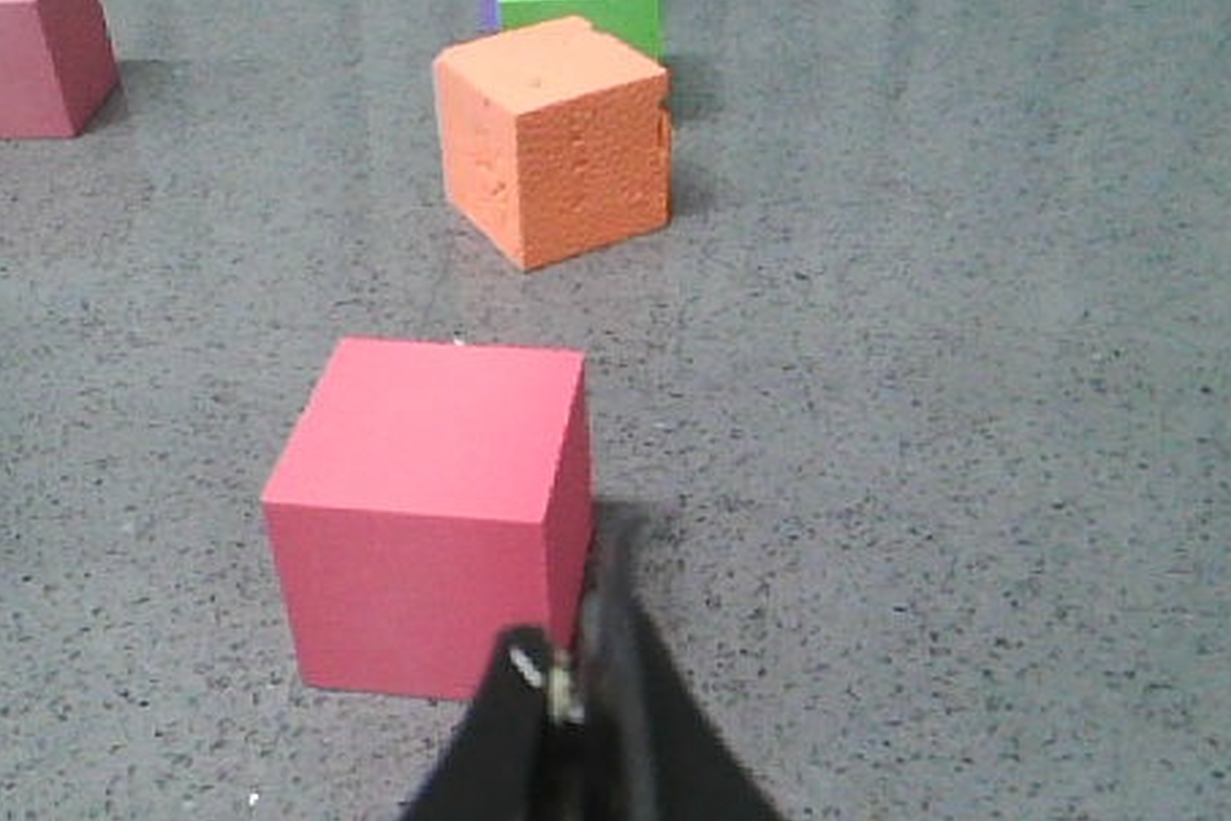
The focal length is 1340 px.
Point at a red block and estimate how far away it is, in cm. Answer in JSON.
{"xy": [427, 498], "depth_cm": 28.2}
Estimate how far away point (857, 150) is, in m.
0.523
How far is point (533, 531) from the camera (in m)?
0.277
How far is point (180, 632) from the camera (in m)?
0.335
